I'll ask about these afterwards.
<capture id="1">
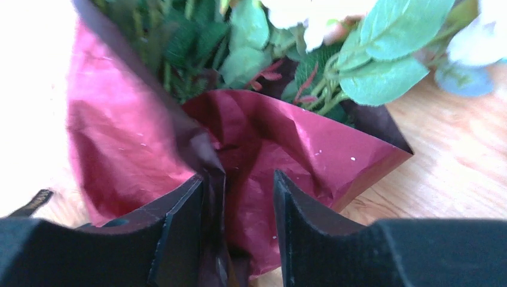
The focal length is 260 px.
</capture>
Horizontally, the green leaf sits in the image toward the right.
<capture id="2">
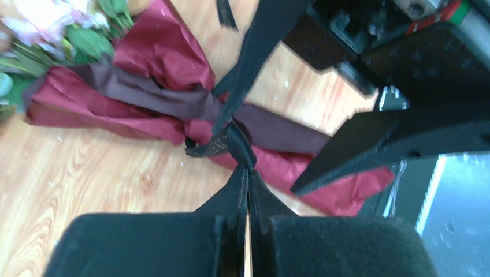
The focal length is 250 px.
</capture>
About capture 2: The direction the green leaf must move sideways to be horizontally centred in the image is right.
